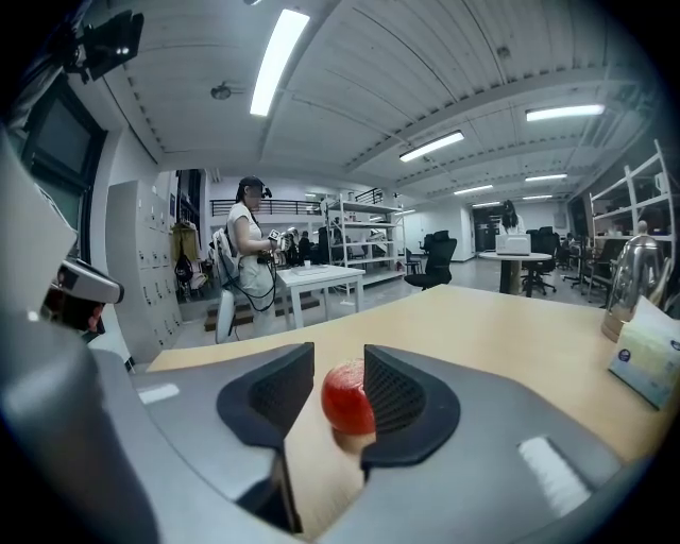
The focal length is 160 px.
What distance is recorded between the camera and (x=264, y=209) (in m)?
6.870

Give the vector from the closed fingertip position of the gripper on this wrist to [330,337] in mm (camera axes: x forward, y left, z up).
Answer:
(237, 14, -107)

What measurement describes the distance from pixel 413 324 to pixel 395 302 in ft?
0.523

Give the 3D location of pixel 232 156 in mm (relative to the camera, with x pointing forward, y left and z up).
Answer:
(2268, 1972, 2009)

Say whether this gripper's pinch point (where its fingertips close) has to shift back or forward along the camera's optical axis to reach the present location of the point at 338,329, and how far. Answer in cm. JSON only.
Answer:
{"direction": "forward", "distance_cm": 26.9}

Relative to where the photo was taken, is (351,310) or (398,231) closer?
(351,310)

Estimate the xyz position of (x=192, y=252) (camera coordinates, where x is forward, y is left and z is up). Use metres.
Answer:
(2.416, 2.796, 0.270)

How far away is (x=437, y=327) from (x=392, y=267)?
4.293 m

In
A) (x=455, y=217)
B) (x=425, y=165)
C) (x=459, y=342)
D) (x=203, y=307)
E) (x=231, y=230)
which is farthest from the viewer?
(x=455, y=217)

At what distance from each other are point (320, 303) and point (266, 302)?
170.2cm

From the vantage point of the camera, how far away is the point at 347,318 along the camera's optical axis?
43.5 centimetres

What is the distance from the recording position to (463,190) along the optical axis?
379.7 cm

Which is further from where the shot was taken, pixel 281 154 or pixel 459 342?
pixel 281 154

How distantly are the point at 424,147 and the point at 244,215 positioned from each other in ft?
9.050

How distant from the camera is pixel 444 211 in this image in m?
4.668

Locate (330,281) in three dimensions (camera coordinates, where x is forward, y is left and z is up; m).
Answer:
(1.084, 0.062, -0.098)

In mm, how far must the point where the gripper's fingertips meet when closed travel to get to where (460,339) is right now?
310

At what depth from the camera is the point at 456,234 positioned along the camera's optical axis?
176.65 inches

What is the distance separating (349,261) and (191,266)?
120.96 inches

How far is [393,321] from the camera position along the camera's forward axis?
1.274 feet

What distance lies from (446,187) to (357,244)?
4.078 metres

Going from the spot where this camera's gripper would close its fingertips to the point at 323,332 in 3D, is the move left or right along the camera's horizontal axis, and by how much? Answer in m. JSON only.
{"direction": "left", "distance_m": 0.033}

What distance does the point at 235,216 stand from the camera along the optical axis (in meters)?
0.935

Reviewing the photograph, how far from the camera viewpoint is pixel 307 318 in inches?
86.75

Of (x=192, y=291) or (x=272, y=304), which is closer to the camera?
(x=272, y=304)

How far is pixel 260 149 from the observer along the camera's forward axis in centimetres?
233.1

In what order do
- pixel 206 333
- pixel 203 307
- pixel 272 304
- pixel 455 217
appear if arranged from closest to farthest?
1. pixel 272 304
2. pixel 206 333
3. pixel 203 307
4. pixel 455 217
